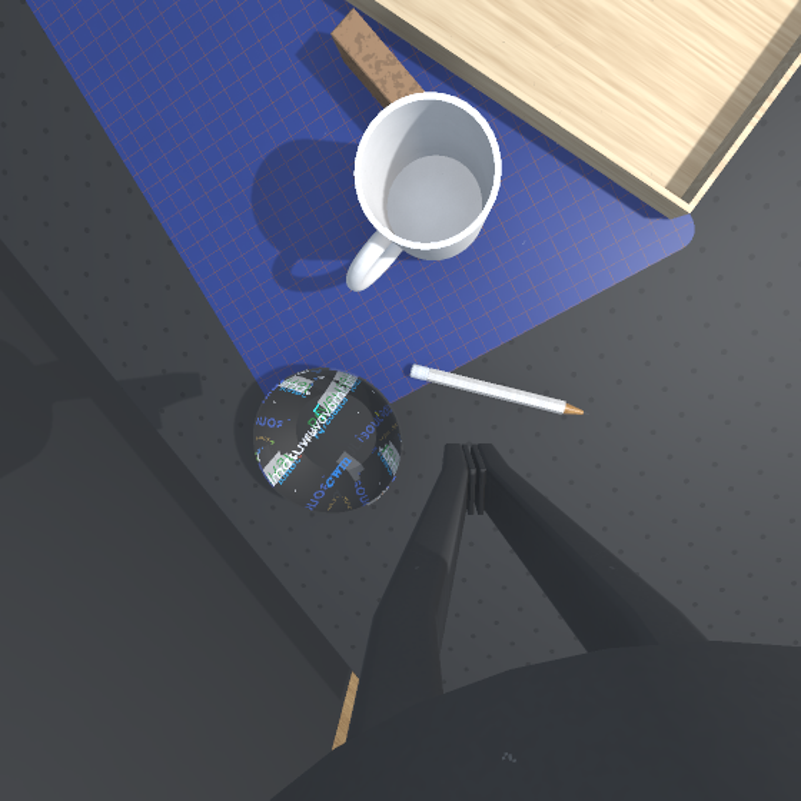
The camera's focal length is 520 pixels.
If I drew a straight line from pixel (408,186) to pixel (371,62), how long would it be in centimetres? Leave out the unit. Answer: 7
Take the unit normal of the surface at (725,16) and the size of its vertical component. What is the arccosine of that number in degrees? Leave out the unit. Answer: 0
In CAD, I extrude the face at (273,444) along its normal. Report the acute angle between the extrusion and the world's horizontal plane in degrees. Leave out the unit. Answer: 38
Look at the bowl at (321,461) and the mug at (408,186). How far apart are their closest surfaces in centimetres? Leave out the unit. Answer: 6
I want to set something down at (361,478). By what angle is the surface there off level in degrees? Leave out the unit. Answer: 48
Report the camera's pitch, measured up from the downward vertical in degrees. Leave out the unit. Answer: 13
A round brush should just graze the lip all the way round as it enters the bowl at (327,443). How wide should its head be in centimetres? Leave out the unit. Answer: 10
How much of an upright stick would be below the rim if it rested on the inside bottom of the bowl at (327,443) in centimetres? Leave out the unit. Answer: 3
